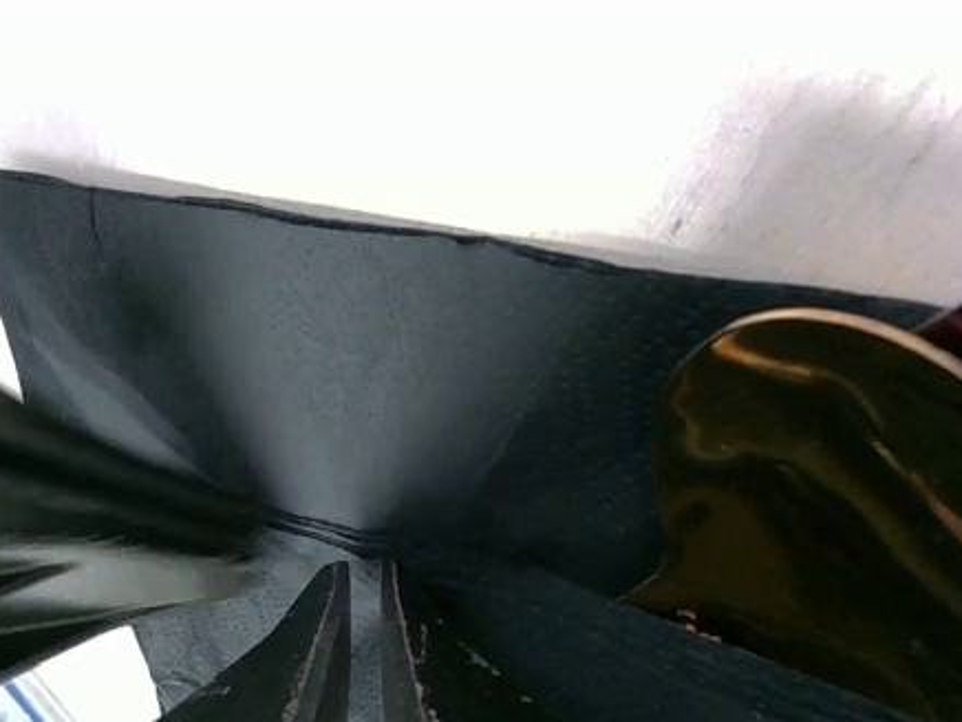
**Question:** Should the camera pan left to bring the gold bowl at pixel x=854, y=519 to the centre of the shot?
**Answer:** no

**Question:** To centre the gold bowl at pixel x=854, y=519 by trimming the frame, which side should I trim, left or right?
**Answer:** left

